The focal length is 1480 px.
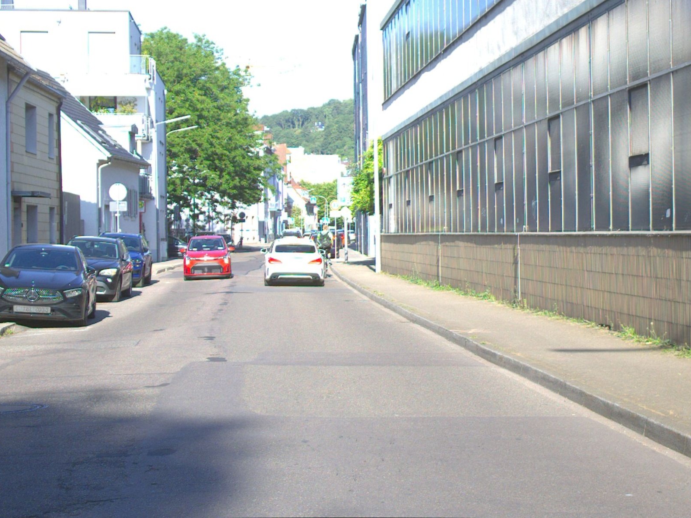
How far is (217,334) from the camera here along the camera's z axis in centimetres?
2321

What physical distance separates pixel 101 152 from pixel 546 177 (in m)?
34.6

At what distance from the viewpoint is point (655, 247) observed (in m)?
18.7

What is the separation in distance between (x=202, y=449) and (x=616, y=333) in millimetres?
10951

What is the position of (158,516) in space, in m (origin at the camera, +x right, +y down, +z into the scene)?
(-1.03, 1.41, 8.15)

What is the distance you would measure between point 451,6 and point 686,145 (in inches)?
808

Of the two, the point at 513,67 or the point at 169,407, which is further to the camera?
the point at 513,67

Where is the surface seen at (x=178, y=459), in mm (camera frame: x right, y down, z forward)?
(-1152, 1376, 10190)

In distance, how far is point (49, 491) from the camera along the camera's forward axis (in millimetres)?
9082

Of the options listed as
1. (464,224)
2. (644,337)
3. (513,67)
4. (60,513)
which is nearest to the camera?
(60,513)

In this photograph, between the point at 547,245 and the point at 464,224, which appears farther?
the point at 464,224

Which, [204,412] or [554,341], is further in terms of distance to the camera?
[554,341]

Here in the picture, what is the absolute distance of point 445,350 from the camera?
67.0 ft

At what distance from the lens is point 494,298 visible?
30.3 m

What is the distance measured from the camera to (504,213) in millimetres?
30319

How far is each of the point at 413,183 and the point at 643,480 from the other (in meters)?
37.4

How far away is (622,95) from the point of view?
20542 millimetres

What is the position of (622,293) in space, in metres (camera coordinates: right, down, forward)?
(3.82, 0.47, 20.40)

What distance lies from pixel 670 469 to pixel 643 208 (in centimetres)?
999

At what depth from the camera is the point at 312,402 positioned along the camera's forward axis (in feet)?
46.0

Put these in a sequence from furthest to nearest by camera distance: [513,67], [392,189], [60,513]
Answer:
[392,189] → [513,67] → [60,513]

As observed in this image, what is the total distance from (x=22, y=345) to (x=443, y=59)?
19662mm

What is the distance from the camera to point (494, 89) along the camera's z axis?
102ft
